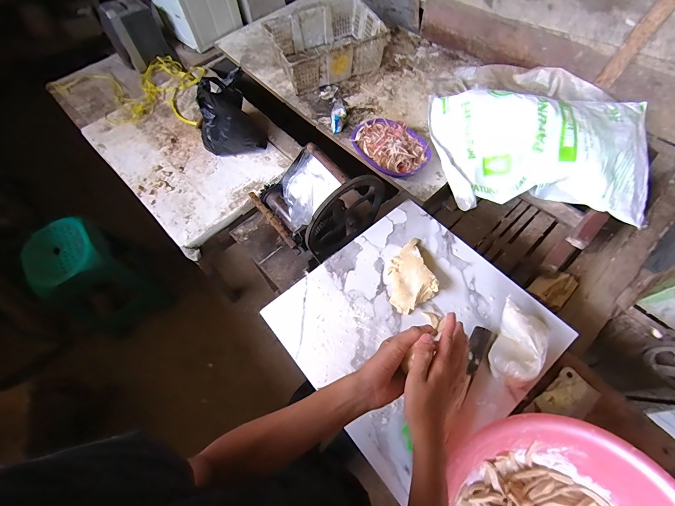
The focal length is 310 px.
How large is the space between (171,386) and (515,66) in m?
2.14

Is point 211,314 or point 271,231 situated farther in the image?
point 211,314

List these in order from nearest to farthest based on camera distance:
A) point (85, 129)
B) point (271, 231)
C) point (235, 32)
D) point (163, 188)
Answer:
point (271, 231) < point (163, 188) < point (85, 129) < point (235, 32)

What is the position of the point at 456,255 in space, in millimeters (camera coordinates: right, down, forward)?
(294, 7, 779)

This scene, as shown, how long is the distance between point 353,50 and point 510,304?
1.24 m

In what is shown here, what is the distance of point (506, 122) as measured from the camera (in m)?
1.05

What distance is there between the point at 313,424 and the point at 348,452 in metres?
1.03

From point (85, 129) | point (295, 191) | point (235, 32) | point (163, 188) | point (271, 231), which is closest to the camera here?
point (295, 191)

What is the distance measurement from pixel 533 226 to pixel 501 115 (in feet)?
1.55

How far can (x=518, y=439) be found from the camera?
0.53 meters

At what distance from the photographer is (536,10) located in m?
1.23

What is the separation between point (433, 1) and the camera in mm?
1464

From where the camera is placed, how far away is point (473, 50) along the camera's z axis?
1.48 meters

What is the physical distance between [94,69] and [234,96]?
116.3 cm

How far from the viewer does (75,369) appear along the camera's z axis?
140.8cm

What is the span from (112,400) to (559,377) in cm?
174.7

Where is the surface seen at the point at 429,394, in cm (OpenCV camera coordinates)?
(12.0, 18.4, 40.9)

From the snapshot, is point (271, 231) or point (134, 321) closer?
point (271, 231)

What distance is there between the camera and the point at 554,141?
0.97 meters

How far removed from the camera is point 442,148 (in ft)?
3.71

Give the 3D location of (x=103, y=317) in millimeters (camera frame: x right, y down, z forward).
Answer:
(-1077, 297, 1443)

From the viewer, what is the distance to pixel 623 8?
1.09 m
